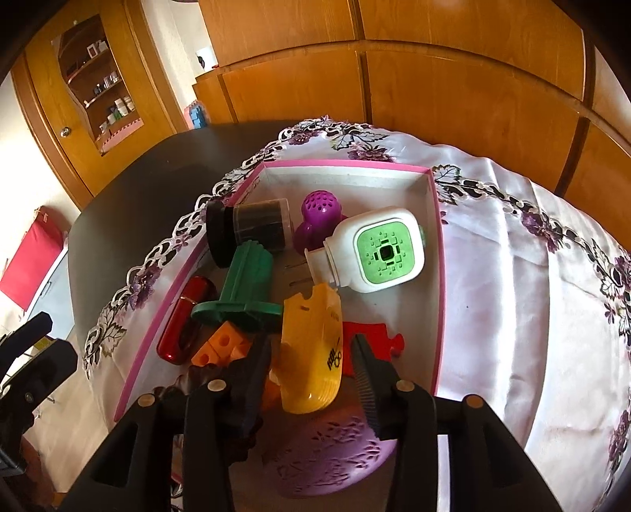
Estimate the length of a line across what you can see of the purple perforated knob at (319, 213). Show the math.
Physical span: about 5.1 cm
Endpoints: (294, 247), (334, 195)
Span in pixels = sqrt((334 - 294)^2 + (247 - 195)^2) = 66 px
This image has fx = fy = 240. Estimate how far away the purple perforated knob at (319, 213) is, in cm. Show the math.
Depth = focal length * physical span / span in pixels = 240 * 5.1 / 66 = 18.5 cm
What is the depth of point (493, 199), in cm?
21.0
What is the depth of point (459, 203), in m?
0.211
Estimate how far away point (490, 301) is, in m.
0.151
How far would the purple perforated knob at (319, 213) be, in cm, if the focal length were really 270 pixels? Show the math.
Depth = focal length * physical span / span in pixels = 270 * 5.1 / 66 = 20.9 cm
